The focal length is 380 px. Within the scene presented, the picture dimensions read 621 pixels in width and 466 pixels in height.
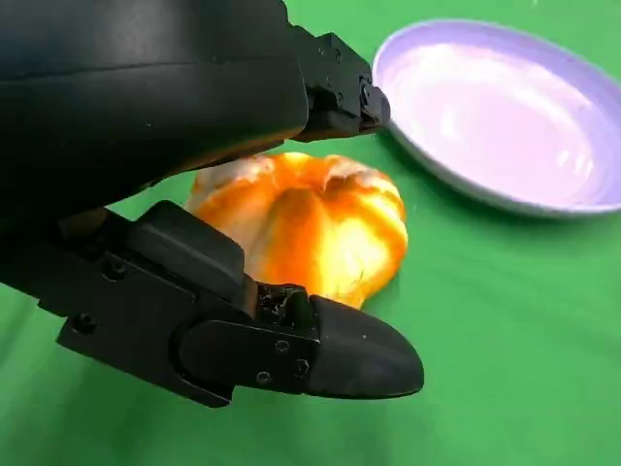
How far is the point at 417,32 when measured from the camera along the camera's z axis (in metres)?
0.30

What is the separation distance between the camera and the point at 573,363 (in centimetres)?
18.0

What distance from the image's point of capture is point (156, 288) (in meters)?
0.08

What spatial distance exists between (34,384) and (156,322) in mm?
108

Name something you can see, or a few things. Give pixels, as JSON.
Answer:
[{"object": "held bread", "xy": [325, 218]}]

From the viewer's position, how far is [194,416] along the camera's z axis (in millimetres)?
147

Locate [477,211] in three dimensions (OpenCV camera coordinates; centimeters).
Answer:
(9.6, -1.4, 22.6)

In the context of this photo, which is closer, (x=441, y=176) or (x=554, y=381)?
(x=554, y=381)

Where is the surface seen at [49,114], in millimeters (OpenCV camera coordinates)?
(-38, -17, 54)

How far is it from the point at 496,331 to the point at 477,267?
0.04 meters

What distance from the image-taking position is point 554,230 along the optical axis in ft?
0.74

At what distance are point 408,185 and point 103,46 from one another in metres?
0.19

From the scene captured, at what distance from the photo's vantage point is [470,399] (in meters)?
0.17

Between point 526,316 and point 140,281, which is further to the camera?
point 526,316

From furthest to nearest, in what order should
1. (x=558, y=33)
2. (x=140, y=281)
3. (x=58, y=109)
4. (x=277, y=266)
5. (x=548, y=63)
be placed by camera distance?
(x=558, y=33) > (x=548, y=63) > (x=277, y=266) > (x=140, y=281) > (x=58, y=109)

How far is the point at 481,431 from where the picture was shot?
0.518 ft

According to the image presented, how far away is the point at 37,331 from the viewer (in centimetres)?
15.8

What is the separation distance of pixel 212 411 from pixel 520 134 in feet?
0.86
